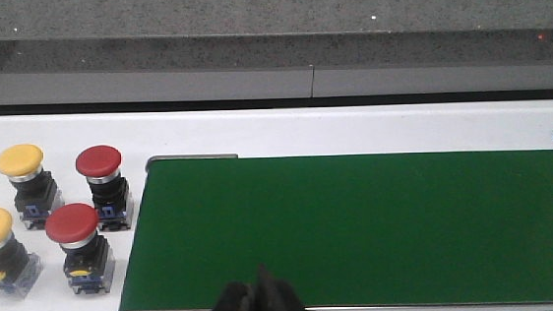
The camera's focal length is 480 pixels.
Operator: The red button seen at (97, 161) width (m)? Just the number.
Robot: 0.037
